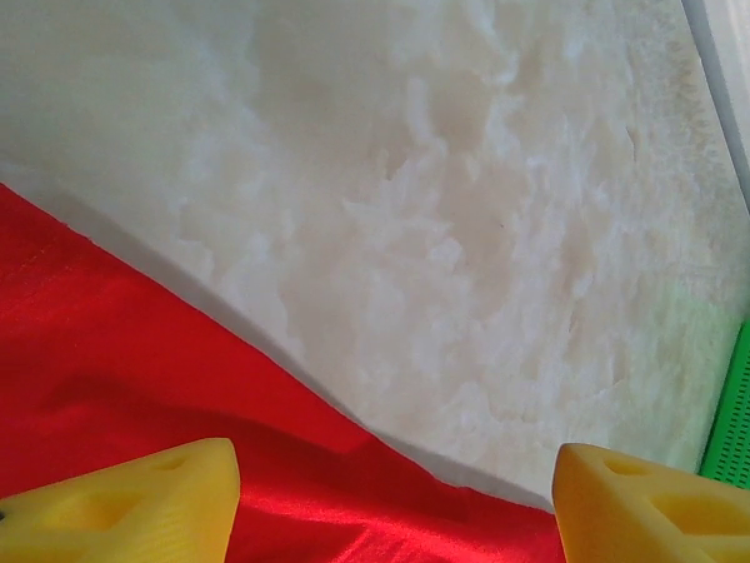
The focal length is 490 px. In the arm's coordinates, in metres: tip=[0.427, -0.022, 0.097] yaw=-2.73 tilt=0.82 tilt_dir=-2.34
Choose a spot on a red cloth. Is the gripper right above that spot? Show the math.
Red cloth: pixel (118, 373)
Spot straight below the gripper: (222, 372)
Gap right in the image: about -0.026 m
Gap up in the image: about 0.005 m
Image right, in the arm's axes = (cos(yaw), sin(yaw)) = (cos(-2.73), sin(-2.73)) = (-0.916, -0.400)
Image up, in the arm's axes = (-sin(yaw), cos(yaw)) = (0.400, -0.916)
Move = gap right * image right + gap up * image up = -0.026 * (-0.916, -0.400) + 0.005 * (0.400, -0.916) = (0.026, 0.006) m
Target = tip + move = (0.427, -0.022) + (0.026, 0.006) = (0.453, -0.016) m
Length of the move = sqrt(0.026^2 + 0.006^2) = 0.027 m
Lined up (within 0.02 m)? 0.027 >= 0.02, so no
